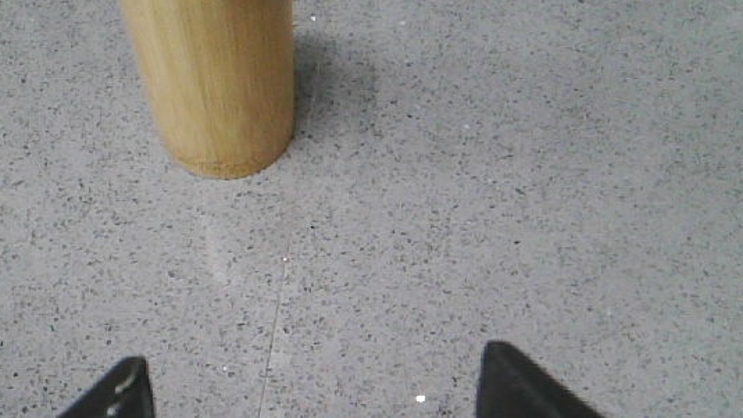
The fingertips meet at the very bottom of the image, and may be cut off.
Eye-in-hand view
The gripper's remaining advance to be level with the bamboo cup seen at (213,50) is 208 mm.
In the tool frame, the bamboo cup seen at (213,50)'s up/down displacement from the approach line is 33 mm up.
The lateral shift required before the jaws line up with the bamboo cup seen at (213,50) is 47 mm to the left.
